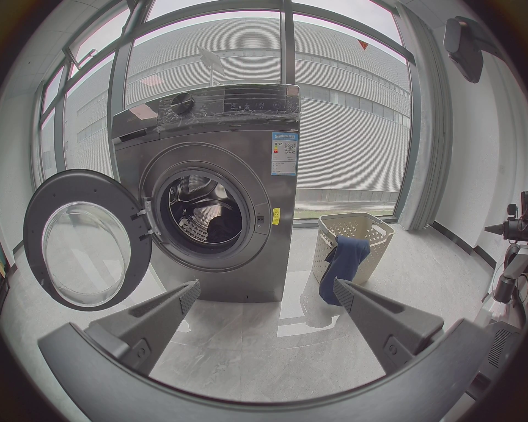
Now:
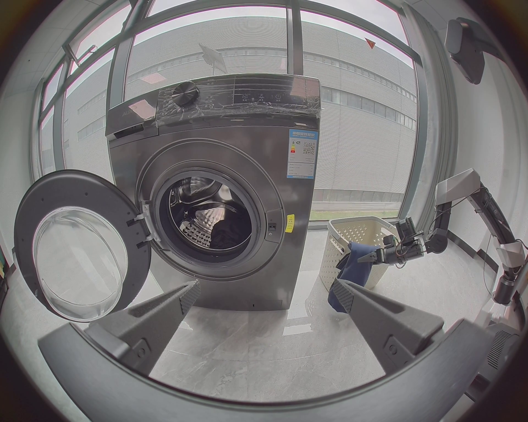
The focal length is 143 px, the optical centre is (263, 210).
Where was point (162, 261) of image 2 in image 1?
[162, 254]
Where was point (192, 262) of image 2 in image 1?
[189, 254]
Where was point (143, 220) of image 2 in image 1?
[145, 215]
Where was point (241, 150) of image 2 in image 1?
[231, 152]
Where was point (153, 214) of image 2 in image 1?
[154, 210]
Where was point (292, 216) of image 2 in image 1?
[278, 209]
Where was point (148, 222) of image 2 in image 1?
[150, 217]
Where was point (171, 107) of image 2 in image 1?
[170, 115]
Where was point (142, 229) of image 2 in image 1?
[144, 223]
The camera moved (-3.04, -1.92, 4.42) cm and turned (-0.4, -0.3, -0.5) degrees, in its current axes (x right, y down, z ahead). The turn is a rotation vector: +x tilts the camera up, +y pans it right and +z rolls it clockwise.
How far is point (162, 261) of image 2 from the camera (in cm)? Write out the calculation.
In image 1: (162, 254)
Lens distortion: too large to triangulate
Depth by eye ≈ 43.3 cm
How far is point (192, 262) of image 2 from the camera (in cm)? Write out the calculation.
In image 1: (189, 254)
Lens distortion: too large to triangulate
Depth by eye ≈ 43.8 cm
